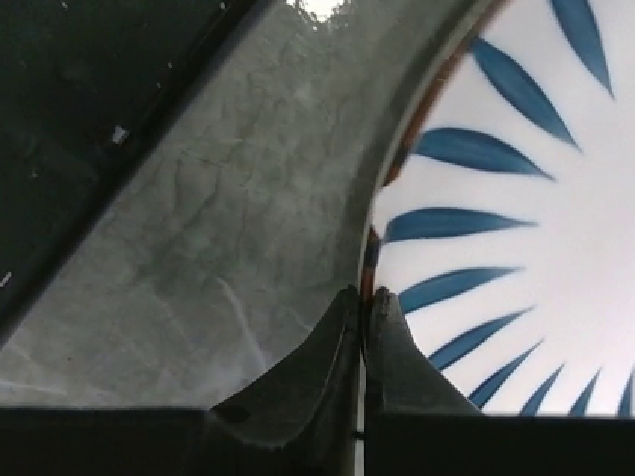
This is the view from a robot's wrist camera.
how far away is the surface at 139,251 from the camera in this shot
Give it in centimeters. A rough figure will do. The surface at 139,251 sits about 14 cm away.
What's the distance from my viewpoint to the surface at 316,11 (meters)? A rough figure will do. 0.12 m, roughly.
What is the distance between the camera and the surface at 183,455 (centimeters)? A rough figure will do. Looks like 3 cm.
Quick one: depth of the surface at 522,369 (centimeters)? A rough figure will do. It's roughly 18 cm from the lens.
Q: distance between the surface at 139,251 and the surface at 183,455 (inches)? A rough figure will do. I'd say 4 in.
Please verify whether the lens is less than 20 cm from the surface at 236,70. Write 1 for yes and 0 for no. 1
